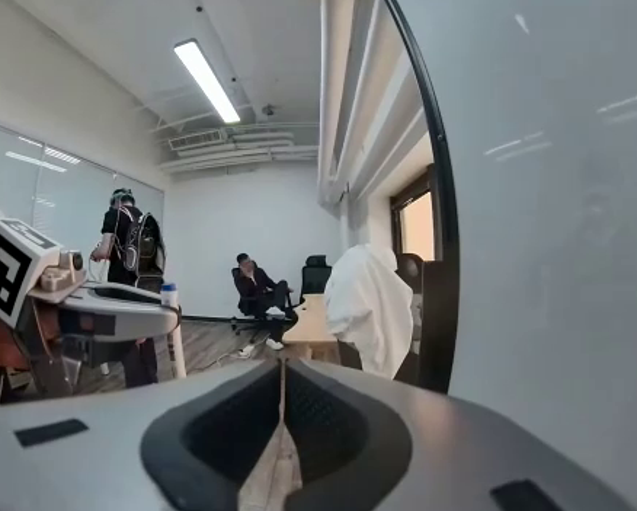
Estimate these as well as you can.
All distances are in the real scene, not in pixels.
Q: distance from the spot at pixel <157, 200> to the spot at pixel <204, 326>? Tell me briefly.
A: Looks like 2.4 m.
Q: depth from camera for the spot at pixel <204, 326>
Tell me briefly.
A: Looks like 3.2 m.
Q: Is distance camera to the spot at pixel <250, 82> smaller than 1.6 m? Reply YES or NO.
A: NO
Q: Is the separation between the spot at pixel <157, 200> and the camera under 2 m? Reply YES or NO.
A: NO
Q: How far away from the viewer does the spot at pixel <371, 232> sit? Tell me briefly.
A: Roughly 2.4 m.
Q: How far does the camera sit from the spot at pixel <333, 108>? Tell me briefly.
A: 1.1 m, roughly.
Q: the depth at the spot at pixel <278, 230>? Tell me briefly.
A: 3.4 m, roughly.
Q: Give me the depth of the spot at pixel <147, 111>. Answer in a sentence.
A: It's about 2.5 m away.
